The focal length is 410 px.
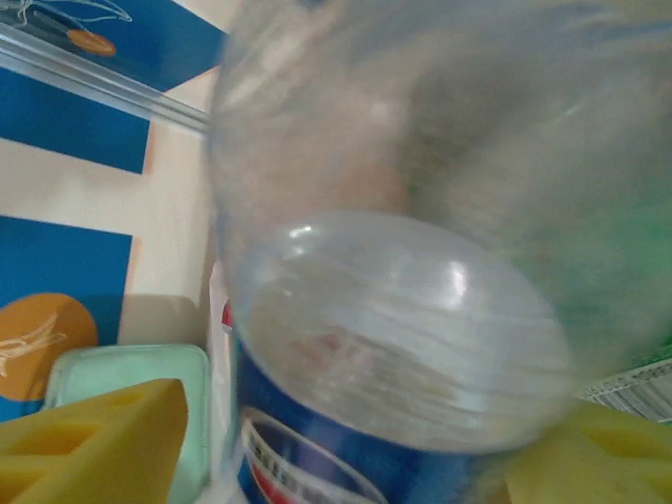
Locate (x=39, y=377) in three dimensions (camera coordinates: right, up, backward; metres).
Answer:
(-0.443, -0.188, -0.614)

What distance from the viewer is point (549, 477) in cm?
7.2

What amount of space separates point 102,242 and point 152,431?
2.273 feet

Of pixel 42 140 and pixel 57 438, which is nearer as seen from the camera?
pixel 57 438

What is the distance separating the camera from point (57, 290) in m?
0.629

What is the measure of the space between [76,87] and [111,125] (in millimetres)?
72

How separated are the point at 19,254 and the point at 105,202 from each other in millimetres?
145

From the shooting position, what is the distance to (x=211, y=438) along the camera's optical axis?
695mm

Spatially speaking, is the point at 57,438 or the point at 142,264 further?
the point at 142,264

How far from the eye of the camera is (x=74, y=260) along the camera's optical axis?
2.116ft

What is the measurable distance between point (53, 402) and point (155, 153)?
428 millimetres

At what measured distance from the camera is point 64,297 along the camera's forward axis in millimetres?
636

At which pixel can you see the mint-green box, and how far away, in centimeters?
(128, 366), 62.0 centimeters

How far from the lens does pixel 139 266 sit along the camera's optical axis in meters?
0.722

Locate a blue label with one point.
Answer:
[420, 470]

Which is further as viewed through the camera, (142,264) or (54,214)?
(142,264)

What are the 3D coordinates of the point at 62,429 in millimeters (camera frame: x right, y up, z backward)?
(-47, -31, -71)

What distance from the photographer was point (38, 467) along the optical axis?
2.28 inches

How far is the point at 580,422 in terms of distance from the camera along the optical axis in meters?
0.073
